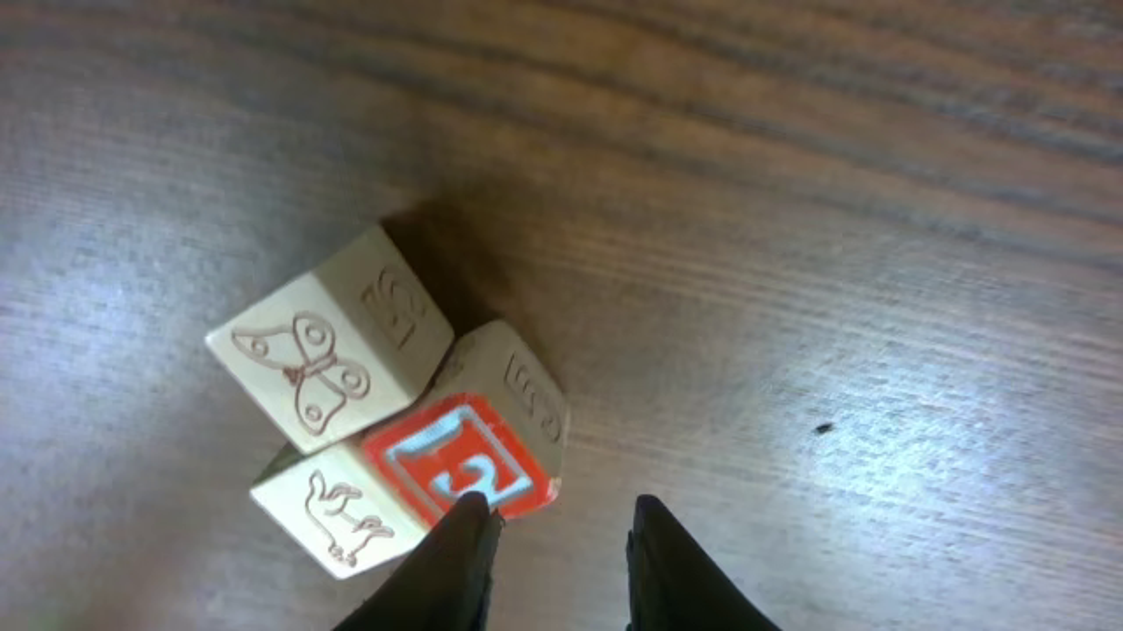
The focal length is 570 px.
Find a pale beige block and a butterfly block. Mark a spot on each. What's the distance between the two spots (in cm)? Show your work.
Pale beige block: pixel (493, 368), depth ≈ 11.5 cm
Butterfly block: pixel (334, 349), depth ≈ 10.2 cm
Gap in the image plane ≈ 2.8 cm
Depth gap = 11.5 - 10.2 = 1.3 cm
Total distance = √(gap in the image plane² + depth gap²) = √(2.8² + 1.3²) = 3.1 cm
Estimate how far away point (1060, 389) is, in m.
0.12
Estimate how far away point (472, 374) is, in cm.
11.1
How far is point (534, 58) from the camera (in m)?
0.11
